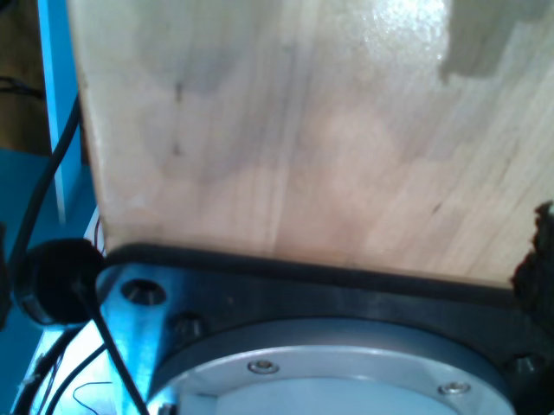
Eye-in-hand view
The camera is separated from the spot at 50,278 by 0.148 meters.
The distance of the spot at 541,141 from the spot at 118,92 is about 0.088 meters.
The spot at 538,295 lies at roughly 0.131 meters from the camera.
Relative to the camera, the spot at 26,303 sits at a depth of 0.145 meters.
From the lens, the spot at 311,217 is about 0.129 meters away.
